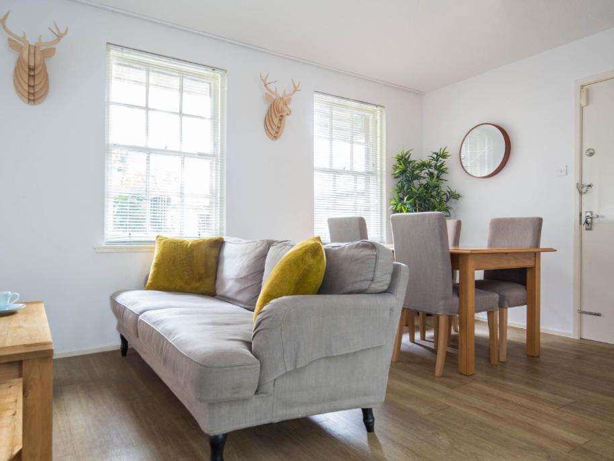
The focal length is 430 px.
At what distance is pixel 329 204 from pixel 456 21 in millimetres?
2000

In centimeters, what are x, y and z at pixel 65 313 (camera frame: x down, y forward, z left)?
(59, 309, 171)

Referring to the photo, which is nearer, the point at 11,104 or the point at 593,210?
the point at 11,104

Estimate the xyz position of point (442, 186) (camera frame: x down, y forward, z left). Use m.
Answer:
(-0.51, 4.92, -1.56)

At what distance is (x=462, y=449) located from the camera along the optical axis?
1703mm

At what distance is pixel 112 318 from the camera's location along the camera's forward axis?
3.27m

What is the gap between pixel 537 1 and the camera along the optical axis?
10.1ft

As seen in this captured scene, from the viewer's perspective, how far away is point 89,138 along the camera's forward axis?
3193mm

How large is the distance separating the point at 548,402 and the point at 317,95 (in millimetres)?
3337

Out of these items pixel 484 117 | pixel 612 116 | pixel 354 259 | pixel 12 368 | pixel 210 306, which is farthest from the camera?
pixel 484 117

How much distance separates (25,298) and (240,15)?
2.57m

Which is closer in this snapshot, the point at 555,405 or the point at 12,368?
the point at 12,368

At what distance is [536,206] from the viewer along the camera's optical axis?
13.1 ft

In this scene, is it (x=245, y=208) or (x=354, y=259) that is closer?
(x=354, y=259)

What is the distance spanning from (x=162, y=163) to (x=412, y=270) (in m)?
2.17

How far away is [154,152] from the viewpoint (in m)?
3.48

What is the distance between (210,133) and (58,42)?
124cm

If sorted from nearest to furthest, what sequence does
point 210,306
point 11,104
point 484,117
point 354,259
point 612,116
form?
point 354,259, point 210,306, point 11,104, point 612,116, point 484,117

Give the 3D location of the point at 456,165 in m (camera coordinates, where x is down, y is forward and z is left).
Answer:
(-0.72, 4.77, -1.68)

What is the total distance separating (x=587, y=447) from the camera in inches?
67.7

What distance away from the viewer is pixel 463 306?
2.62 meters

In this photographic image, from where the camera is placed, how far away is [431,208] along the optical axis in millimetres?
4644

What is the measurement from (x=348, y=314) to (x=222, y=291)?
1.32m
